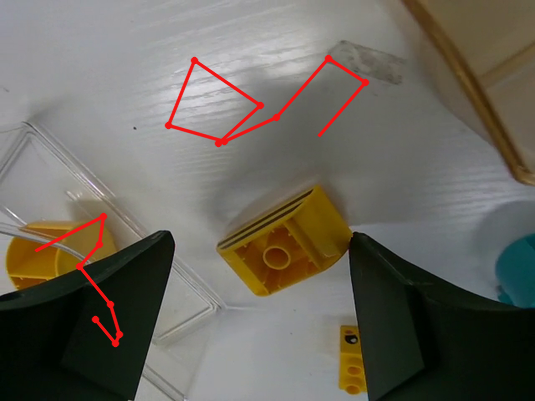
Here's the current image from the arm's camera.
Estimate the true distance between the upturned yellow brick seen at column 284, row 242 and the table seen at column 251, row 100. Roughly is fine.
Just about 0.06 m.
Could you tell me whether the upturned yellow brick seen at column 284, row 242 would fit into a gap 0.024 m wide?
no
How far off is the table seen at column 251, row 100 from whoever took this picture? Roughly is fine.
I'd say 0.14 m.
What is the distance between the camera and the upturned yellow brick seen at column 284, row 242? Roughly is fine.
Somewhere near 0.15 m.
